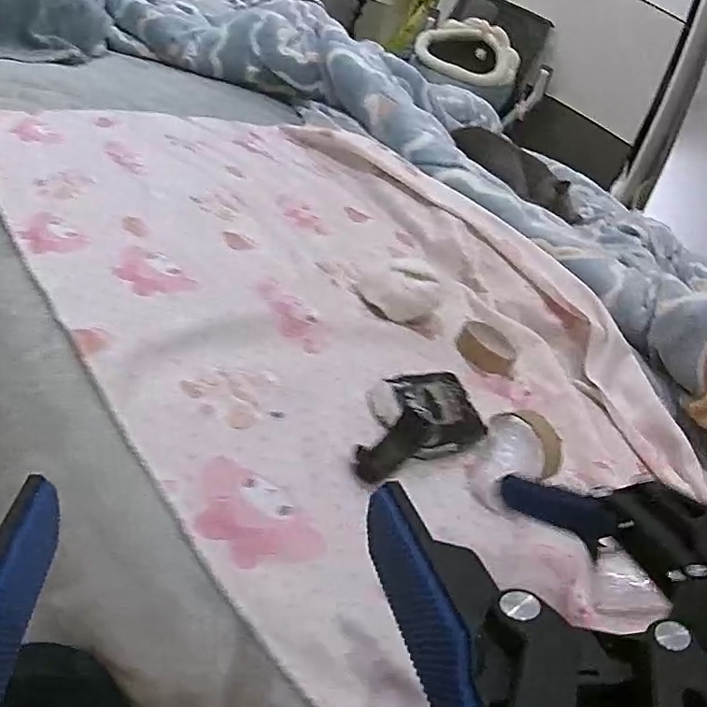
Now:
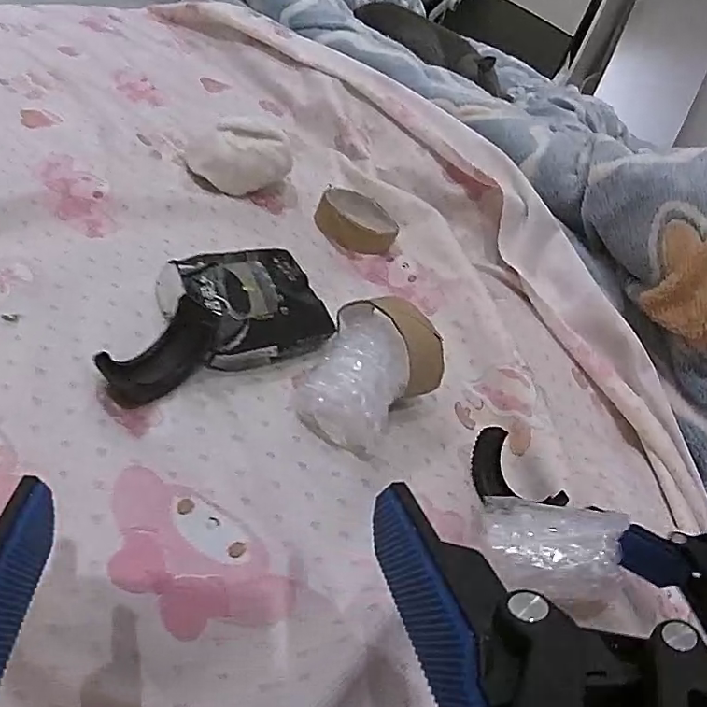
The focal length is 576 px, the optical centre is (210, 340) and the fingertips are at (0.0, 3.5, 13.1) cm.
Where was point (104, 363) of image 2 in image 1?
[360, 452]
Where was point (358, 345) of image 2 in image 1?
[509, 444]
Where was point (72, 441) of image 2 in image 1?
[341, 504]
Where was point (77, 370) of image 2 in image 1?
[332, 455]
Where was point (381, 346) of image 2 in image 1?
[524, 445]
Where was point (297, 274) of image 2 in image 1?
[460, 391]
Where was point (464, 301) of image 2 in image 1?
[566, 411]
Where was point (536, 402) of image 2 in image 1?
[618, 485]
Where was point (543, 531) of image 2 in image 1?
[620, 572]
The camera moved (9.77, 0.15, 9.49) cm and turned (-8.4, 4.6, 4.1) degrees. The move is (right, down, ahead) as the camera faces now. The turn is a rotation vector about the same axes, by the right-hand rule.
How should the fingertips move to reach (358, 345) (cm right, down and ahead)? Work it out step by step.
Same point in image 1: (509, 444)
Lens distortion: too large to triangulate
Depth ≈ 23.5 cm
Right of the camera ≈ 6.2 cm
Down from the camera ≈ 0.2 cm
Offset = (right, down, depth) − fingertips = (6.2, 0.2, 23.5) − (0.0, 3.5, 13.1) = (6.2, -3.3, 10.4) cm
Between the fingers? no
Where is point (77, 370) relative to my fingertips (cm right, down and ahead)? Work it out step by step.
Same point in image 1: (332, 455)
Lens distortion: small
With the camera's turn undone = (332, 455) rotated by (8.4, -4.6, -4.1) degrees = (287, 361)
Disparity in x = 287 − 77 = 210 px
Pixels from centre = 287 − 210 = 77 px
Depth = (focal length × move right − pixels from centre × move ahead) / disparity = (576 × 9.77 − 77 × 9.49) / 210 = (5627.52 − 730.73) / 210 = 4896.79 / 210 = 23.3 cm
Right of the camera = (x − centre x) × depth / focal length = (77 − 210) × 23.3 / 576 = -5.4 cm
Down from the camera = (y − centre y) × depth / focal length = (370 − 340) × 23.3 / 576 = 1.2 cm
Offset = (right, down, depth) − fingertips = (-5.4, 1.2, 23.3) − (0.0, 3.5, 13.1) = (-5.4, -2.3, 10.2) cm
Between the fingers? no
